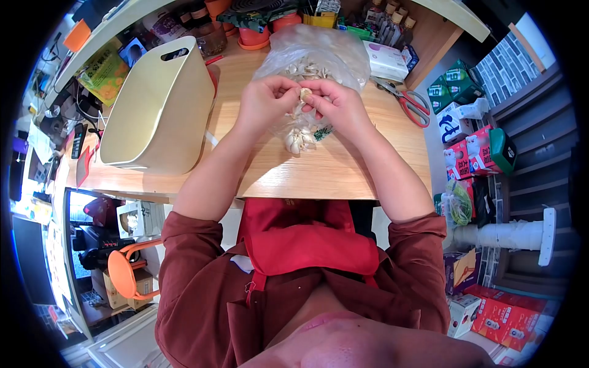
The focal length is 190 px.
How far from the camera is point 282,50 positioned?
0.227 meters

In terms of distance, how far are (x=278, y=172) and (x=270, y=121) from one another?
11.2 centimetres

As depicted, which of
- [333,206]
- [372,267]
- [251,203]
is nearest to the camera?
[372,267]

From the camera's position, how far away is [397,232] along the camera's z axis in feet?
0.966

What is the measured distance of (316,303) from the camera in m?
0.198

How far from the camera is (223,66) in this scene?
1.240 ft

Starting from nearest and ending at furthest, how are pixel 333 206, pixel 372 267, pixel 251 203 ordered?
pixel 372 267 → pixel 251 203 → pixel 333 206

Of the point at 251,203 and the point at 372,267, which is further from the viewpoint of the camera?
the point at 251,203

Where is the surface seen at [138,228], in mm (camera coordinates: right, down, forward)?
(-955, 249, 822)

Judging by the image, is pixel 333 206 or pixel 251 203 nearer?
pixel 251 203

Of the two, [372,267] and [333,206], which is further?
[333,206]

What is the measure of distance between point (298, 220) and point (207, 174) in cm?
39.1

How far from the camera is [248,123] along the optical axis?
0.802 ft

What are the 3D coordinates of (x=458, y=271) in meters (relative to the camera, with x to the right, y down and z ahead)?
(1.045, 0.541, 0.781)

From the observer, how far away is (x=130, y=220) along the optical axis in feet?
2.937

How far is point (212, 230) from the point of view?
289 mm

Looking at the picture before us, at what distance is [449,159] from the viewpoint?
1076 millimetres

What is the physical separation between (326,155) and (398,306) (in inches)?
10.91

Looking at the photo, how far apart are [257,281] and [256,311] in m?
0.064

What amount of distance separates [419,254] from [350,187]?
0.175 m

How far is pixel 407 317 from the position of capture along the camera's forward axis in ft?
0.463

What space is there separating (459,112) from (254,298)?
1513 mm

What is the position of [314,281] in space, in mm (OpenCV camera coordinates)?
(24, 125, 227)
